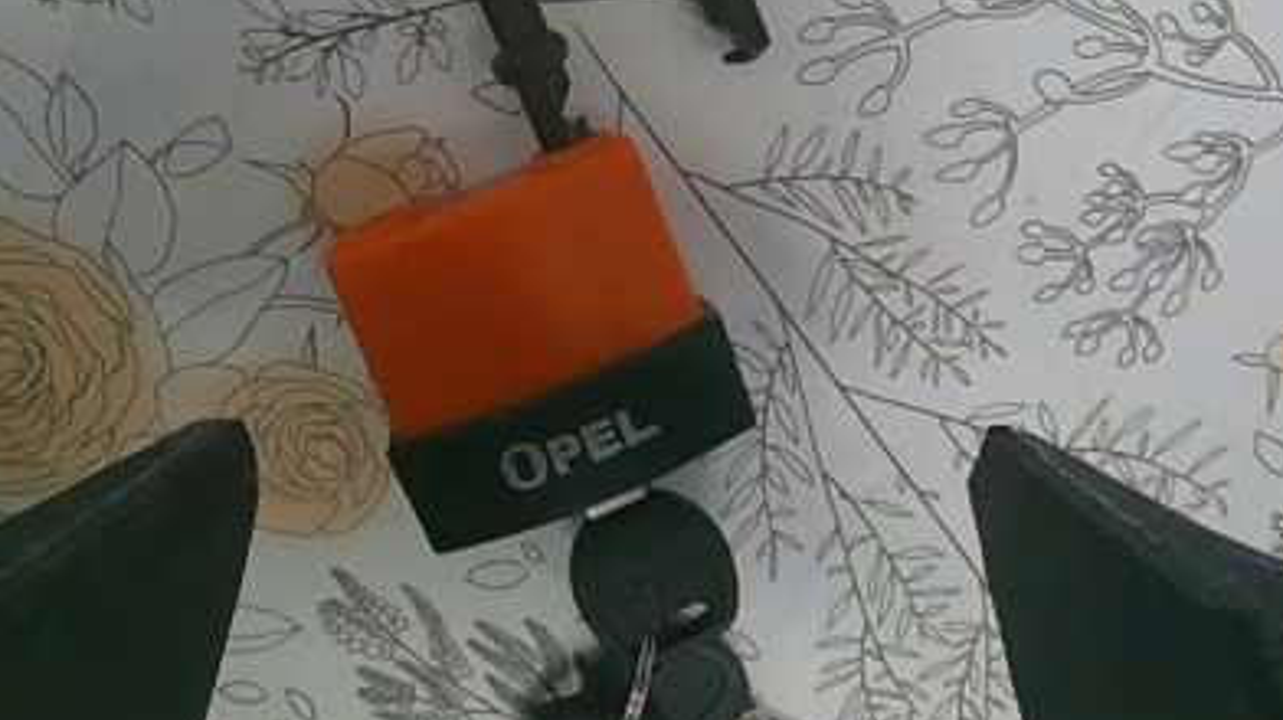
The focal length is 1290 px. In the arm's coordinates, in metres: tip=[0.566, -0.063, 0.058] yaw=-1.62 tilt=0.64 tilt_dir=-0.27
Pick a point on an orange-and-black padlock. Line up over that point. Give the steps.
Orange-and-black padlock: at (541, 348)
Where the gripper would land: (600, 428)
Gap right in the image ≈ -0.006 m
Gap up in the image ≈ 0.010 m
Image right, in the arm's axes = (cos(yaw), sin(yaw)) = (cos(-1.62), sin(-1.62)) = (-0.049, -0.999)
Image up, in the arm's axes = (-sin(yaw), cos(yaw)) = (0.999, -0.049)
Move = gap right * image right + gap up * image up = -0.006 * (-0.049, -0.999) + 0.010 * (0.999, -0.049) = (0.010, 0.006) m
New position = tip + move = (0.566, -0.063) + (0.010, 0.006) = (0.576, -0.057) m
Length of the move = sqrt(0.010^2 + 0.006^2) = 0.012 m
Lined up before the move (within 0.02 m)? 0.012 < 0.02, so yes
